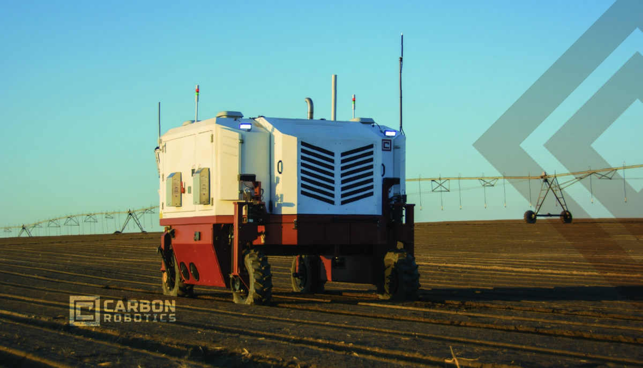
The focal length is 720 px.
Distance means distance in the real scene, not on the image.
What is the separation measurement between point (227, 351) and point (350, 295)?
7758 mm

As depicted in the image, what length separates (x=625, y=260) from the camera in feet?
73.2

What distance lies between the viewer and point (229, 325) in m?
9.25

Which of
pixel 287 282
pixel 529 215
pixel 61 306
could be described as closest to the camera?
pixel 61 306

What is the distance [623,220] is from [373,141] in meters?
45.0

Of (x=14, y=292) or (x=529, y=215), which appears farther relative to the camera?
(x=529, y=215)

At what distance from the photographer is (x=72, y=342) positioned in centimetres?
787

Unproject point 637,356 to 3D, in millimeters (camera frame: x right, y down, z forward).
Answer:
(2947, 1607, 6699)

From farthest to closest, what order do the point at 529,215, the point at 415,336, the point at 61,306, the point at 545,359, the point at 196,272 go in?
the point at 529,215 → the point at 196,272 → the point at 61,306 → the point at 415,336 → the point at 545,359

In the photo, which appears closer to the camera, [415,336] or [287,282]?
[415,336]

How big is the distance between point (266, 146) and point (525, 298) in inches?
211

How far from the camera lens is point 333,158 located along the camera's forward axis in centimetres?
1283

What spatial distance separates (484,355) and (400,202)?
6995 millimetres

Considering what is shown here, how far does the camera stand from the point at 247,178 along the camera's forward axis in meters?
12.8

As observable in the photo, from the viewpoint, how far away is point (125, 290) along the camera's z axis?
1581 cm

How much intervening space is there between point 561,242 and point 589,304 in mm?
23397

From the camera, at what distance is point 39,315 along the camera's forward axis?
10.2 metres

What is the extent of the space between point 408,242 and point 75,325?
262 inches

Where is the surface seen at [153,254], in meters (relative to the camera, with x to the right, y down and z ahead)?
(-7.77, 3.27, 33.25)

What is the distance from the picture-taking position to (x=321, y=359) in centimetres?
672

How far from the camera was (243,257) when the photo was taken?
41.7 ft

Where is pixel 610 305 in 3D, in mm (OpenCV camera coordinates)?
(4559, 1910, 11344)
